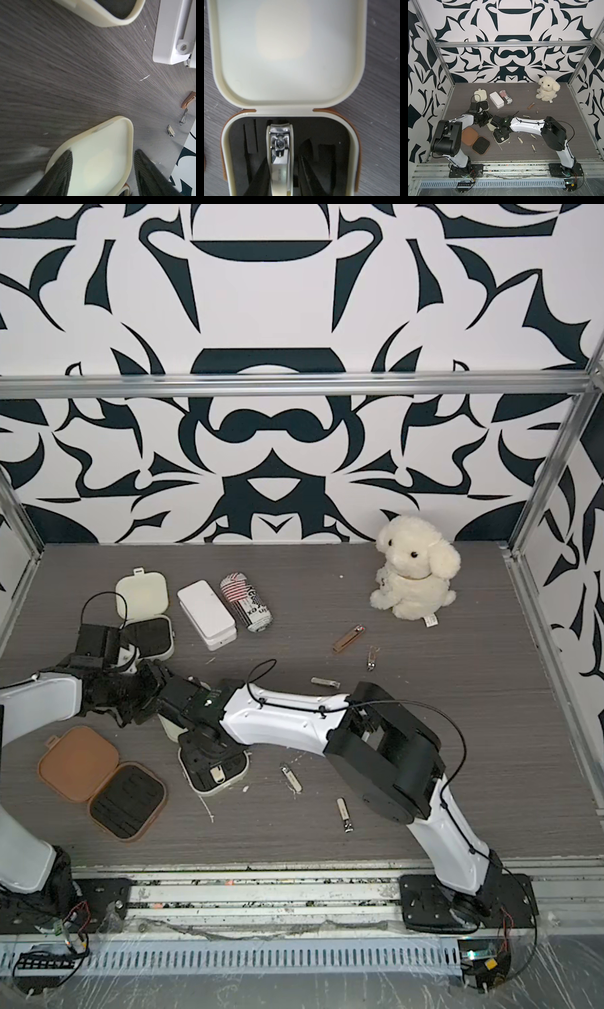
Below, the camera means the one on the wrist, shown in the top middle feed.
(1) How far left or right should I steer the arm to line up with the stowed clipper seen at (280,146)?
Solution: Left 7 mm.
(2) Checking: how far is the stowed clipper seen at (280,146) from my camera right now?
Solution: 81 mm.
